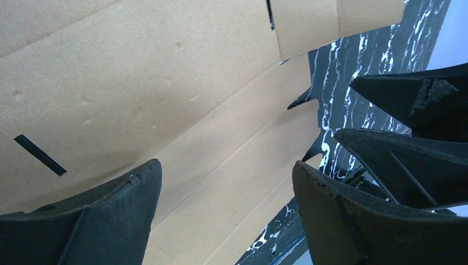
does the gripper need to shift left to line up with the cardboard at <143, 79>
Yes
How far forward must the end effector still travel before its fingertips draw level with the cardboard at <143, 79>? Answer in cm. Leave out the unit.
3.2
